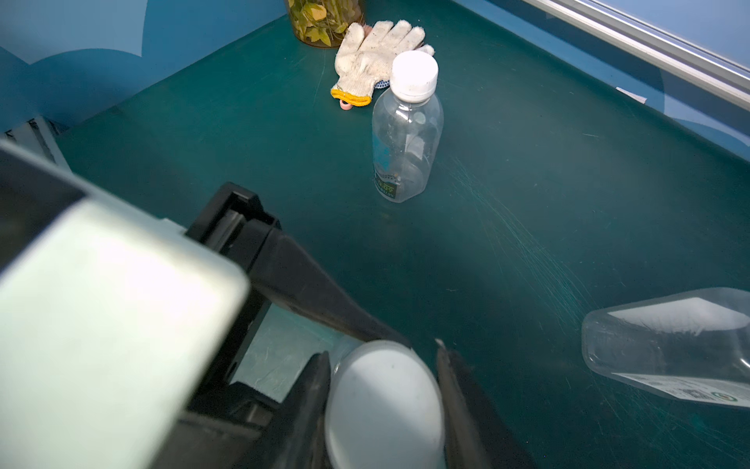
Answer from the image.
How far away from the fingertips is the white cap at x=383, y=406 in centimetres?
~1.2 centimeters
